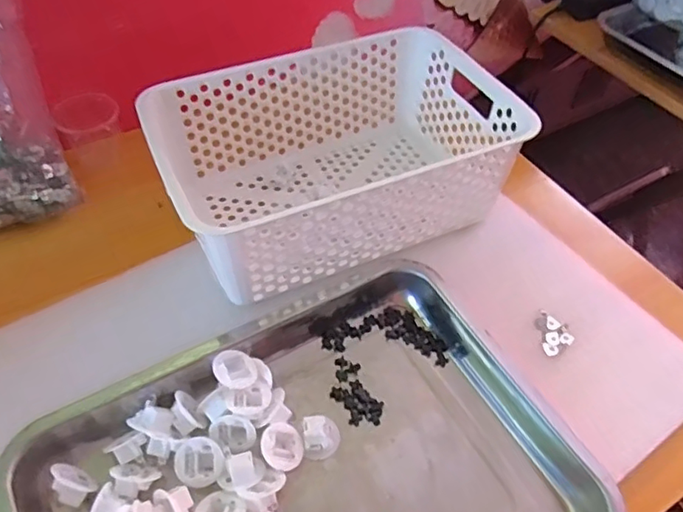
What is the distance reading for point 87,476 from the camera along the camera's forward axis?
0.417 meters

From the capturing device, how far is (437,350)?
49.3 cm

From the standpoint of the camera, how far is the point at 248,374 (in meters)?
0.440

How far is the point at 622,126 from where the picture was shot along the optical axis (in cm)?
140.5

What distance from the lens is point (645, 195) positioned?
1277mm

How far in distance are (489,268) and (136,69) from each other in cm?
44.7

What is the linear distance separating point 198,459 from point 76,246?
463mm

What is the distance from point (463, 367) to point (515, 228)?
0.593 feet

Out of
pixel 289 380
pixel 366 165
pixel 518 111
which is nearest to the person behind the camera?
pixel 289 380

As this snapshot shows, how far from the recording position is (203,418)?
0.430m

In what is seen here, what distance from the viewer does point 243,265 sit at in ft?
1.504

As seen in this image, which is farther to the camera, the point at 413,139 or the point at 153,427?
the point at 413,139

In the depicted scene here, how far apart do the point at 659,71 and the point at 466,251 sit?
44.6cm

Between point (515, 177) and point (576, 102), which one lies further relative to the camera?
point (576, 102)

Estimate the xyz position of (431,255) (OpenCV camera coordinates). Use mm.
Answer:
(90, 0, 558)

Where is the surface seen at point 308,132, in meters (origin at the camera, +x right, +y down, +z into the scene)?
(-0.039, -0.145, 0.652)

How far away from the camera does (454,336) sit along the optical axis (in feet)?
1.586

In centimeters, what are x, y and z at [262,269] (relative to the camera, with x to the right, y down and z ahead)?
(-6.8, 1.2, 47.8)

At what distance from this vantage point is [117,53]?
60.8 centimetres

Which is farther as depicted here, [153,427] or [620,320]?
[620,320]

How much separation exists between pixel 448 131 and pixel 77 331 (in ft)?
1.458

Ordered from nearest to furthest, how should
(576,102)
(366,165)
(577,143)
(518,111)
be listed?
1. (518,111)
2. (366,165)
3. (576,102)
4. (577,143)

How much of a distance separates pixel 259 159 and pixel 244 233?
0.776ft
